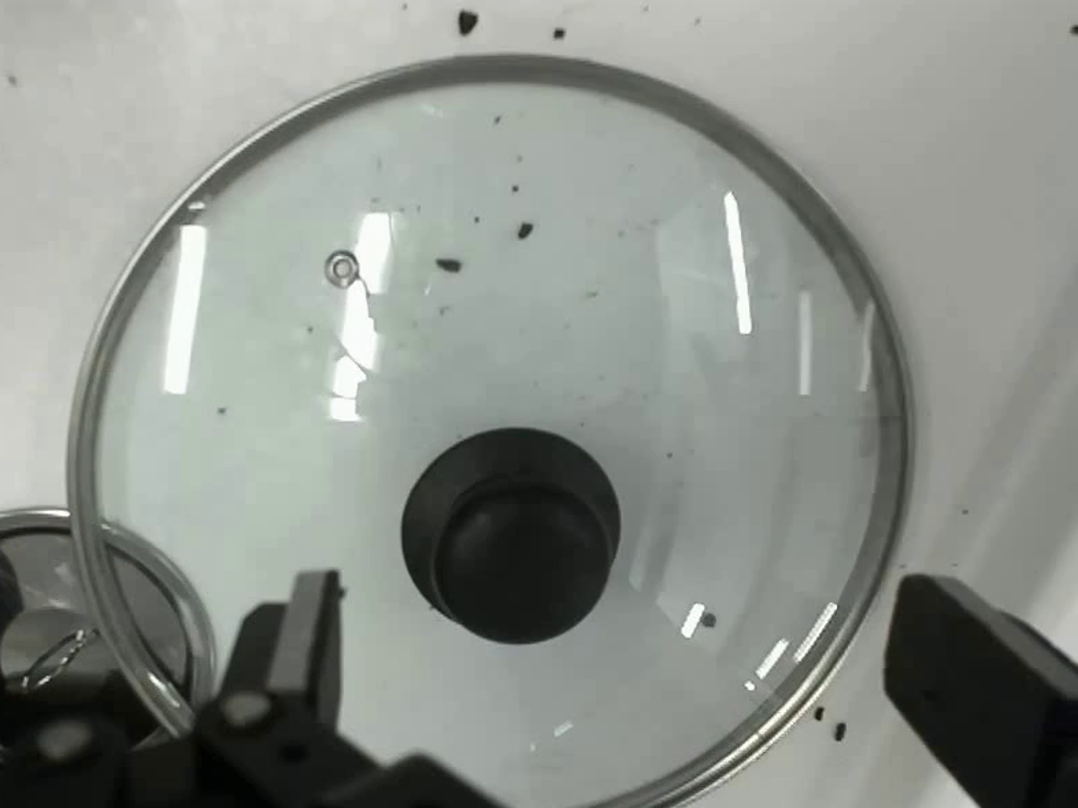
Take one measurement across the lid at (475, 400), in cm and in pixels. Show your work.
Actual size ≈ 24.7 cm
Edge pixels: (137, 253), (879, 576)
Size in the image = √((879 - 137)² + (576 - 253)²) = 809 px
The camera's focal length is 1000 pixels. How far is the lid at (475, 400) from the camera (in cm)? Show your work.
Distance = focal length · actual size / size in the image = 1000 · 24.7 / 809 = 30.5 cm
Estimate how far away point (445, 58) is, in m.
0.27
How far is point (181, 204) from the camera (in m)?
0.28
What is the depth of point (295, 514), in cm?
31.5
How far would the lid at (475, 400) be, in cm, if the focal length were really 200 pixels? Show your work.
Distance = focal length · actual size / size in the image = 200 · 24.7 / 809 = 6.1 cm
